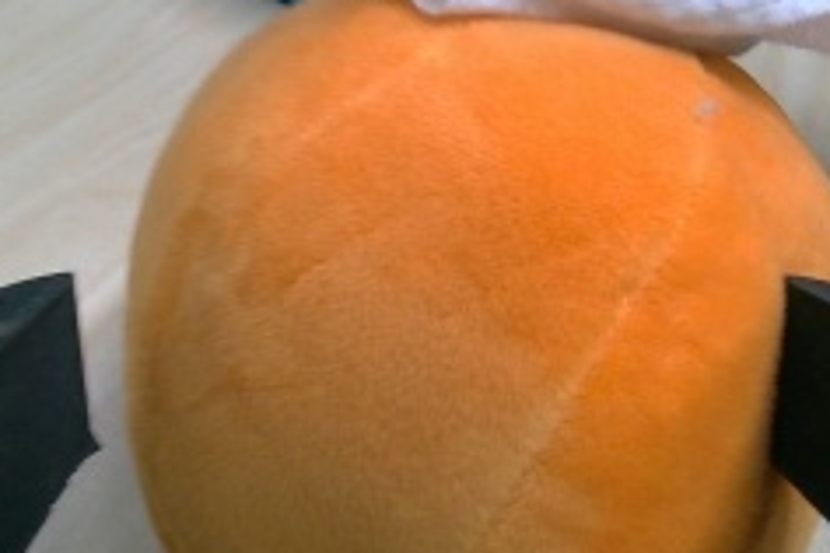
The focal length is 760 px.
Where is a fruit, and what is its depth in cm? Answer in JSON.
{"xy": [453, 344], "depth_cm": 8.7}
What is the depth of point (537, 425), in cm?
8.4
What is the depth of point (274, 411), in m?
0.092
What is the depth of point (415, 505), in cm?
8.5
